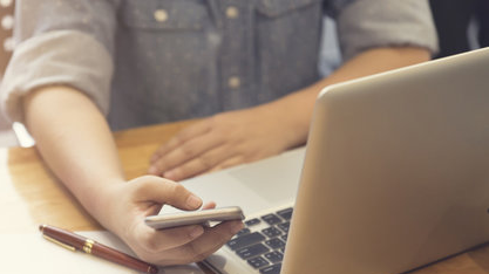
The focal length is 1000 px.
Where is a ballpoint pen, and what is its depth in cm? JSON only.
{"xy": [94, 248], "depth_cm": 106.3}
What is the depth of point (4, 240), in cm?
108.7
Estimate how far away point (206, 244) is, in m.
1.002
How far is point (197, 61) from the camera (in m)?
1.460
